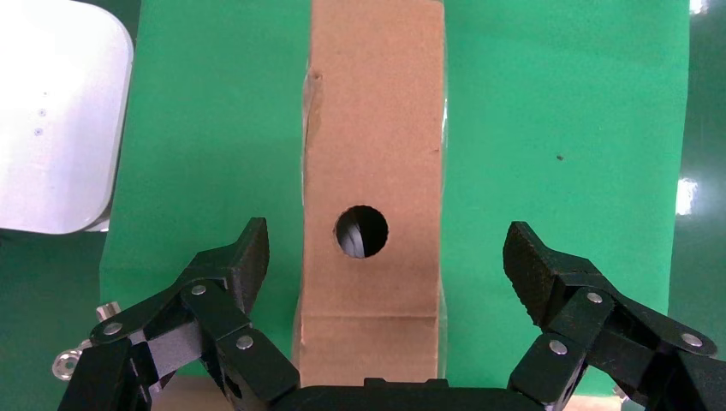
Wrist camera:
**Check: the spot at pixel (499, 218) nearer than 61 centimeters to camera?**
Yes

